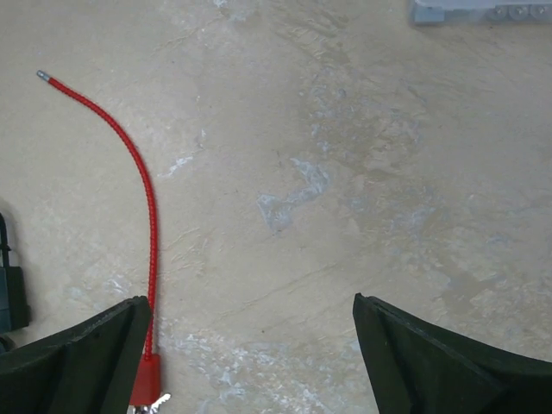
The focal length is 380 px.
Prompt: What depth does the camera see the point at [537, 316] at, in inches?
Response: The depth is 10.4in.

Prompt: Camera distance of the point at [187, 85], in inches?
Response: Close to 11.2in.

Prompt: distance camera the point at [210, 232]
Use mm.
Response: 279mm.

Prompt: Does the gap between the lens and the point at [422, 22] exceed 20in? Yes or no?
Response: No.

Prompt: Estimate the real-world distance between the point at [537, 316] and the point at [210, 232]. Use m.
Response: About 0.237m.

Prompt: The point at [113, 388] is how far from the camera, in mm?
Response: It's roughly 103mm from the lens.

